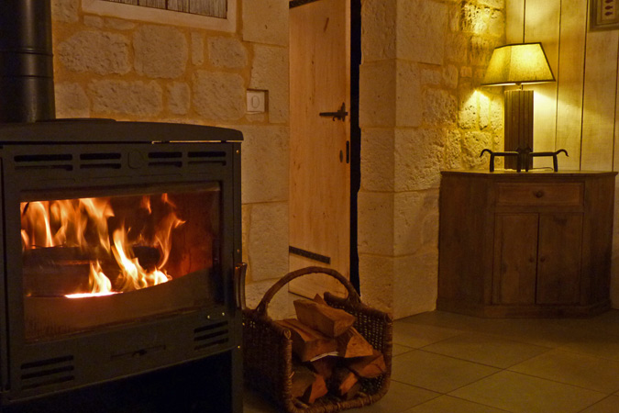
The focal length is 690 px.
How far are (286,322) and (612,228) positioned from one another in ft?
7.29

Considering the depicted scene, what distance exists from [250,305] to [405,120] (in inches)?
52.7

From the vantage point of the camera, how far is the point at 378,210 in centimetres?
366

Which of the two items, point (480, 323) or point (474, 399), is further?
point (480, 323)

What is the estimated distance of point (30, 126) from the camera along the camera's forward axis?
1.64 metres

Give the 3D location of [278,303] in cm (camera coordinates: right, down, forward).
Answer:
(-14, 42, 302)

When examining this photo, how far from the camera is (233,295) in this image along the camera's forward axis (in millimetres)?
2018

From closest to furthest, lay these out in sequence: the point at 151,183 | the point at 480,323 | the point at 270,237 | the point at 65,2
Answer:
the point at 151,183 < the point at 65,2 < the point at 270,237 < the point at 480,323

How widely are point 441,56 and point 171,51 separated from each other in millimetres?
1732

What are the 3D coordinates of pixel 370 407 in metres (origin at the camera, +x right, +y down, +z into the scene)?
(0.22, 0.71, 2.46)

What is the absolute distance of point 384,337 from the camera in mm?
2533

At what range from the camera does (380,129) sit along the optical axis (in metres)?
3.62

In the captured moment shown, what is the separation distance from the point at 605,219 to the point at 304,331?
7.01 feet

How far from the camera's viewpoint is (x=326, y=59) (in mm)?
3957

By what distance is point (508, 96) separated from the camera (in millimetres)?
4008

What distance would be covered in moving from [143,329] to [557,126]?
3.07 metres

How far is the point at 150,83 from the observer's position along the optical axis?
255 cm

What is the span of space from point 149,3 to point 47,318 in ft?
4.29

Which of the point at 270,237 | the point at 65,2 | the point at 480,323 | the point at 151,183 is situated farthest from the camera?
the point at 480,323

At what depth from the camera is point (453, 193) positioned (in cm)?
381

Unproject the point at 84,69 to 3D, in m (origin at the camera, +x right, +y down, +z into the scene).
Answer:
(-0.77, -0.47, 2.38)

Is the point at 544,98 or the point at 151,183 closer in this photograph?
the point at 151,183

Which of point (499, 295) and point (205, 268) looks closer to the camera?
point (205, 268)
